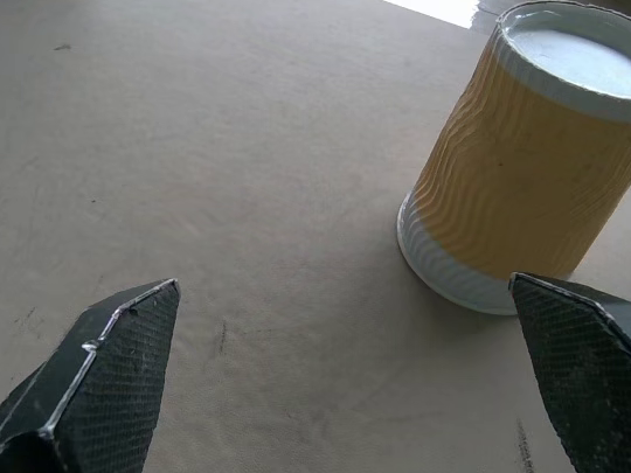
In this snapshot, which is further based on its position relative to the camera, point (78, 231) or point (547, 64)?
point (78, 231)

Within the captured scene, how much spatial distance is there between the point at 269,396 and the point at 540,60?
0.12m

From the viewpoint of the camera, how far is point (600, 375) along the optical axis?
0.07m

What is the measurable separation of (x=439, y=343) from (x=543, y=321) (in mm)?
67

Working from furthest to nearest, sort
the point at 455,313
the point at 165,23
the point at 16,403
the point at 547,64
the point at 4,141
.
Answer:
1. the point at 165,23
2. the point at 4,141
3. the point at 455,313
4. the point at 547,64
5. the point at 16,403

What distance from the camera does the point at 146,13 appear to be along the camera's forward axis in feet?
0.92

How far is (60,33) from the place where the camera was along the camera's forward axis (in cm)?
25.8

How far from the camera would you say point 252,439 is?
0.421ft

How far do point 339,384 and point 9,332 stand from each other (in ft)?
0.34

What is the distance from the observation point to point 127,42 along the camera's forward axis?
257 millimetres

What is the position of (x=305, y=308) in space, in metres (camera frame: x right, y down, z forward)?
(-0.003, 0.025, 0.158)

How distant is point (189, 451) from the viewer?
0.12 metres

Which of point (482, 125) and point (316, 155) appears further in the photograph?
point (316, 155)

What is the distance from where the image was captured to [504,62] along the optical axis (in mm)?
133

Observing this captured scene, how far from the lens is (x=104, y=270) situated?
0.526 ft

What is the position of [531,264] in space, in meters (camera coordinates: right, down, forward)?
(0.071, 0.009, 0.154)

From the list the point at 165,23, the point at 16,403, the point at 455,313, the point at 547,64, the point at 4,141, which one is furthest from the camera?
the point at 165,23

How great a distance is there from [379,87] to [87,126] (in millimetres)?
147

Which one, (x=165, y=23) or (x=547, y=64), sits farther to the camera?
(x=165, y=23)

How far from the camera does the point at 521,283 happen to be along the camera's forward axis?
9.9 cm

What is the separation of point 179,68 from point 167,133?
0.06m

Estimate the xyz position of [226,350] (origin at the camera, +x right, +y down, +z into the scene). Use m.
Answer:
(-0.028, 0.036, 0.145)

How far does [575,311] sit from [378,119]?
167 mm
